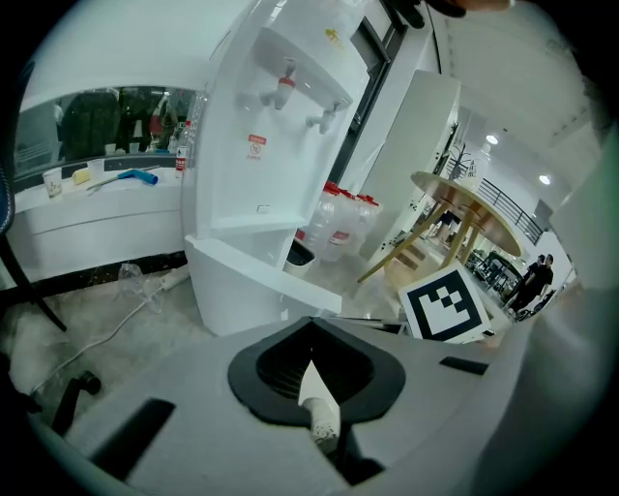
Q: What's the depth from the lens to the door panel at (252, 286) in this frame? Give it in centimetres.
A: 22 centimeters.
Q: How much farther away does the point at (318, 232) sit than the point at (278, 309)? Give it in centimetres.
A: 53 centimeters.
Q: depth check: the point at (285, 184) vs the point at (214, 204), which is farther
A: The point at (285, 184).
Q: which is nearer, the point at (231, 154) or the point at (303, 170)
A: The point at (231, 154).
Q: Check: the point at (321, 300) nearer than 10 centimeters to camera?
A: No.
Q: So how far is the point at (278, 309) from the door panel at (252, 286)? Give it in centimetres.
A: 5 centimeters.
